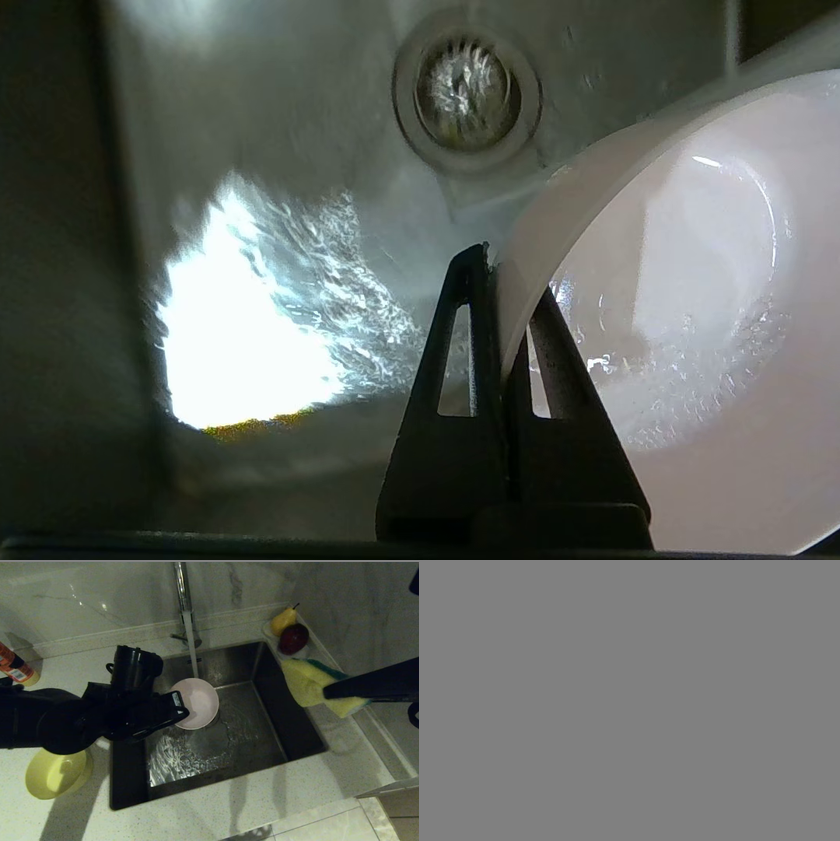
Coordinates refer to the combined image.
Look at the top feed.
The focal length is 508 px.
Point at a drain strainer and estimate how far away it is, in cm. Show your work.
Pixel: (467, 94)
Endpoints: (407, 41), (517, 150)
Apparent span = √((517 - 407)² + (150 - 41)²) = 155 px
True span ≈ 11.2 cm
Distance from the camera = focal length × true span / apparent span = 508 × 11.2 / 155 = 36.7 cm
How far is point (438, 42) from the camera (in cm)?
36.0
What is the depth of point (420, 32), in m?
0.355
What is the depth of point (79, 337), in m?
0.249
